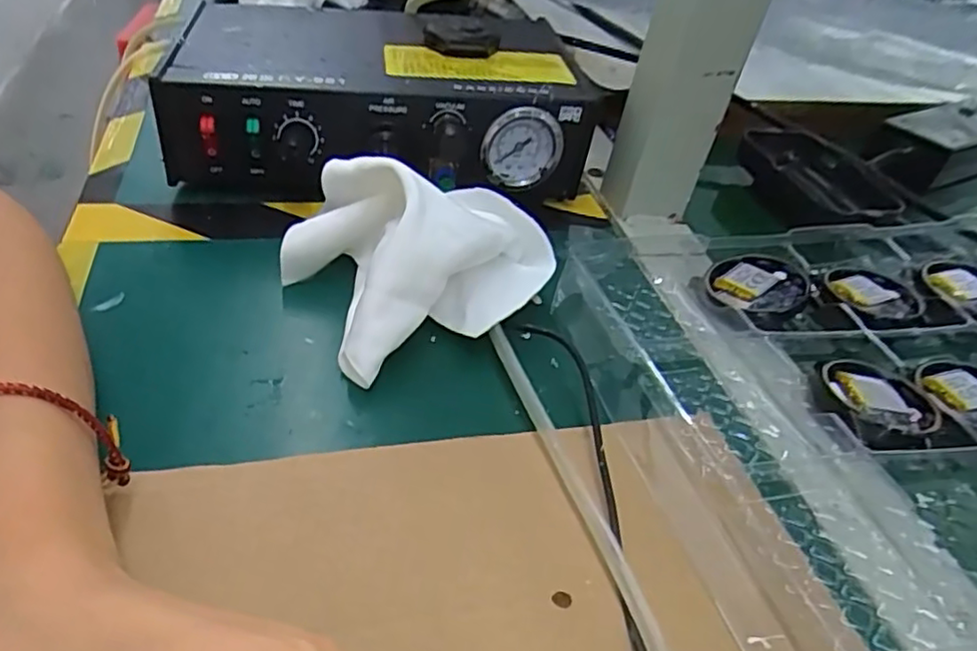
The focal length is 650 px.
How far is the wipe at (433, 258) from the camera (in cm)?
29.6
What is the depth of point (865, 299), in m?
0.319
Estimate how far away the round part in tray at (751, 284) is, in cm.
31.6
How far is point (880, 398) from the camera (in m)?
0.265
